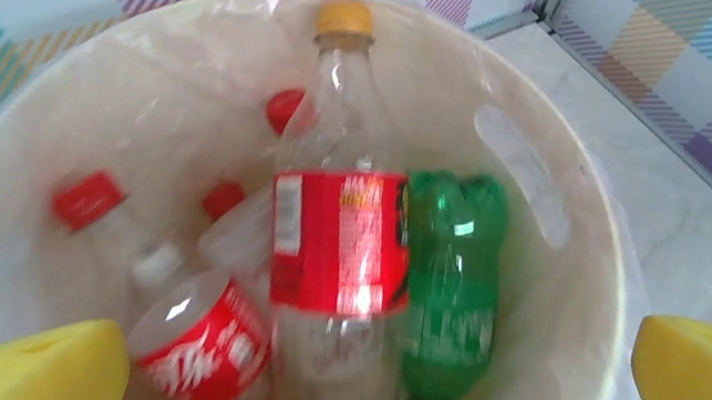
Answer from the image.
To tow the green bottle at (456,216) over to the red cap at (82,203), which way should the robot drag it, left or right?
Left

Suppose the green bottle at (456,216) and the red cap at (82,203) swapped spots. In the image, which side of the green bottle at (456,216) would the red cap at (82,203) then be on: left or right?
Right

